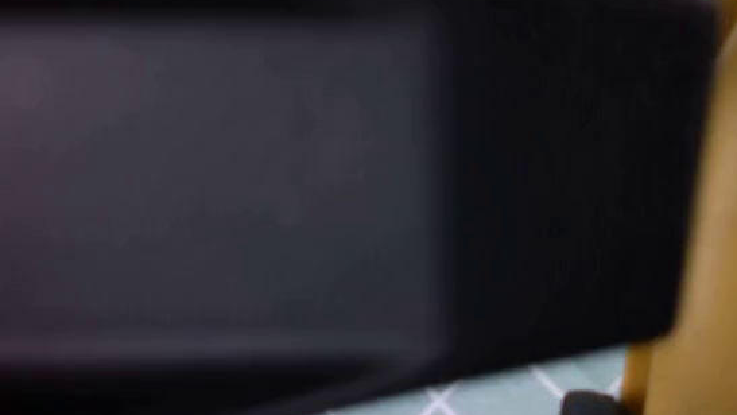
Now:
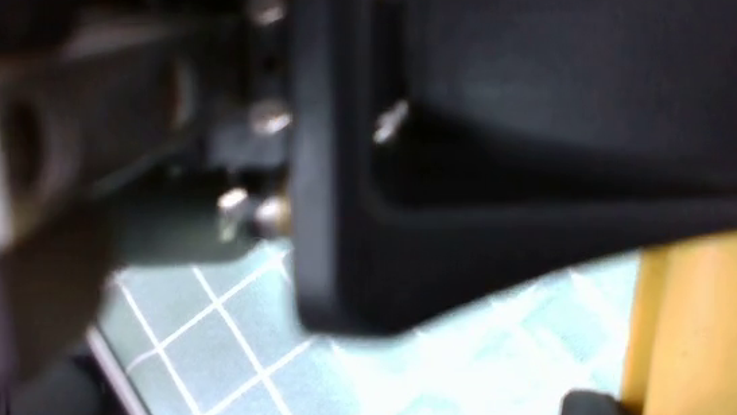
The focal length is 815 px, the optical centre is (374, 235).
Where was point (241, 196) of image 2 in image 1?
out of view
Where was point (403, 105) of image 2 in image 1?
out of view
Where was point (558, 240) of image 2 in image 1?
moved
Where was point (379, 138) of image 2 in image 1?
out of view
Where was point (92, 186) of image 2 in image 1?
out of view
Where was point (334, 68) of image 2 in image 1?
out of view
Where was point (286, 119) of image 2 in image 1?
out of view
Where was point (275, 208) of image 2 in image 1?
out of view
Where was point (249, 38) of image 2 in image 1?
out of view
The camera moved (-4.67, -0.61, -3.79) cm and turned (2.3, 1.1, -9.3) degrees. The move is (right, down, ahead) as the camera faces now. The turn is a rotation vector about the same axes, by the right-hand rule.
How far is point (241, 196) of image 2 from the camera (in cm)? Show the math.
Match in image 1: out of view, so can't triangulate
Depth by eye ≈ 7.9 cm
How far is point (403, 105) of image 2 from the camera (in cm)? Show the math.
Match in image 1: out of view, so can't triangulate
Depth by eye ≈ 7.4 cm
